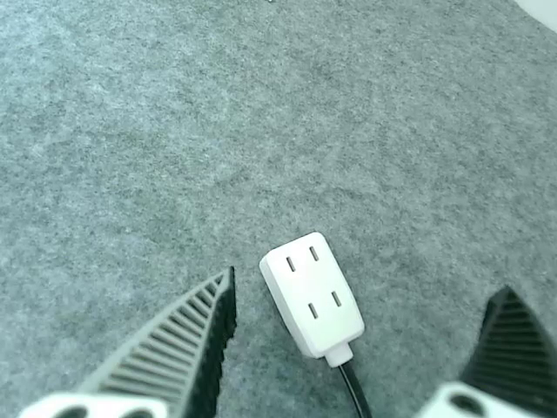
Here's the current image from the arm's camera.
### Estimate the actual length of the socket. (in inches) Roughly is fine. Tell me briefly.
I'd put the socket at 2 inches.

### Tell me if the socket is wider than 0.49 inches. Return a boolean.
True

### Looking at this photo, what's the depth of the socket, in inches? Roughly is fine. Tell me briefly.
6 inches, roughly.

